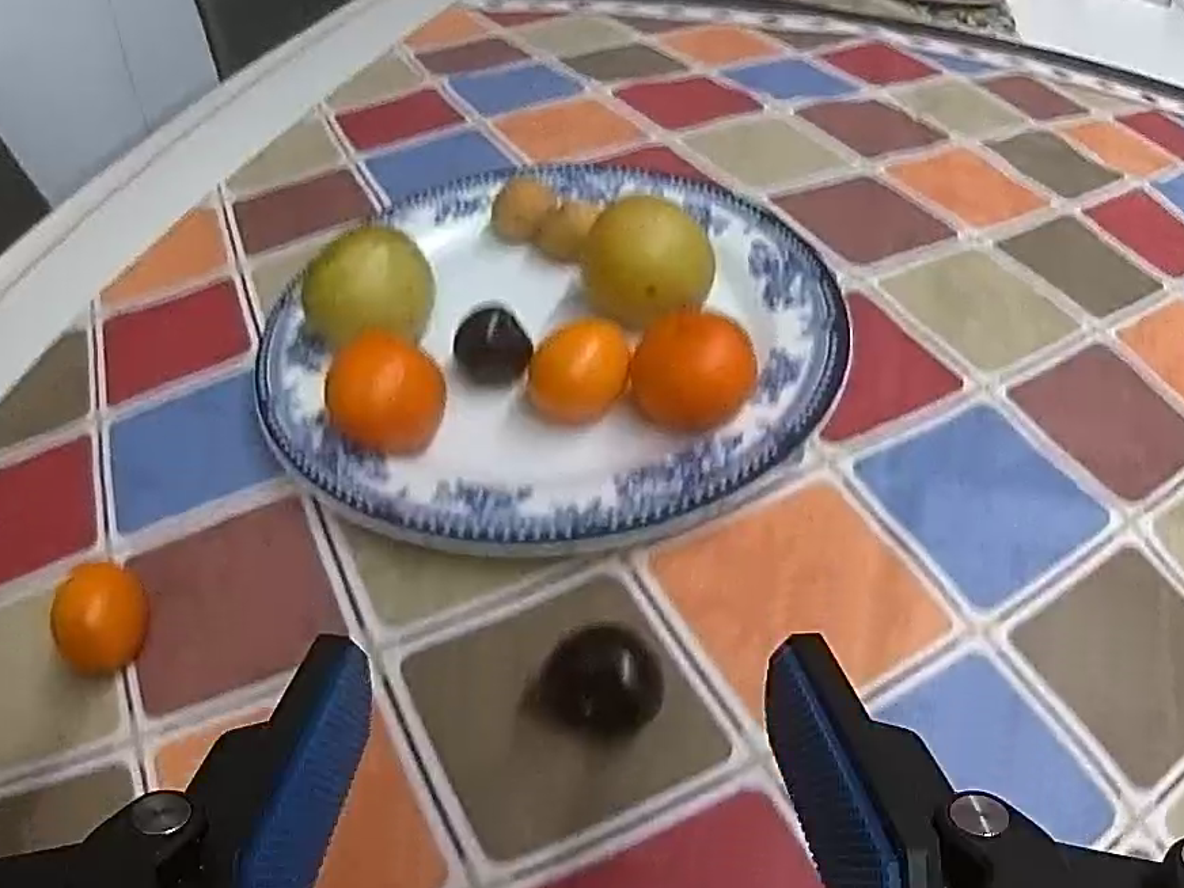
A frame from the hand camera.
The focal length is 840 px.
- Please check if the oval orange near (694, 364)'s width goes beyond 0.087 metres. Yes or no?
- No
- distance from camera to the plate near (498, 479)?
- About 0.258 metres
